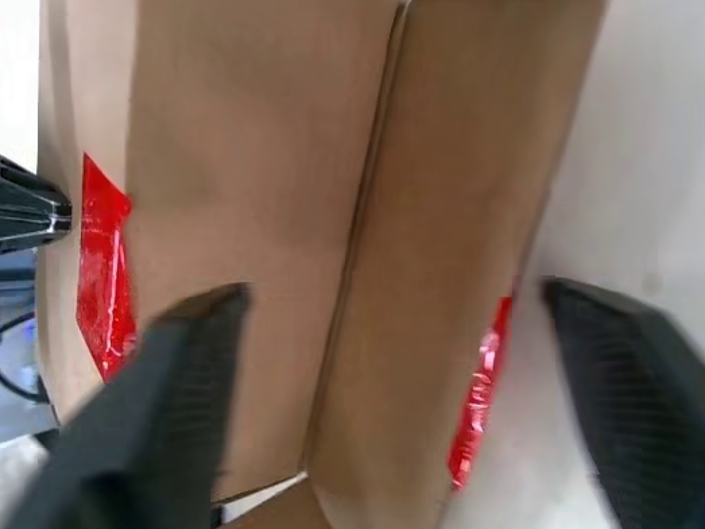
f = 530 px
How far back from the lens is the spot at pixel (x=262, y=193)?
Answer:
Somewhere near 12.0 cm.
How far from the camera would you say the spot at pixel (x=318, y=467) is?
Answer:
The camera is 16.1 cm from the spot at pixel (x=318, y=467).
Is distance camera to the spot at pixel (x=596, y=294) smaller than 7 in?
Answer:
Yes.
